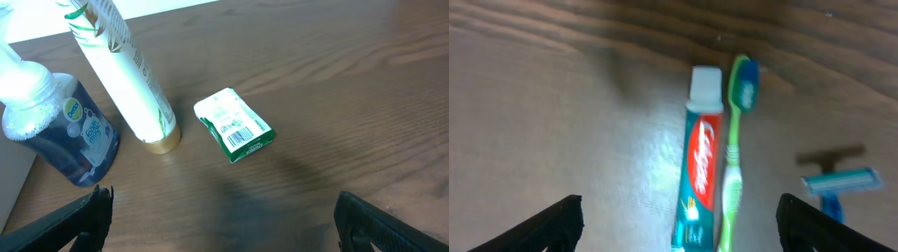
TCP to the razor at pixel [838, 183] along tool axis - 4 cm
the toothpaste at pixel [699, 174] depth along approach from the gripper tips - 4 cm
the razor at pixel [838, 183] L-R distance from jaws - right by 10 cm
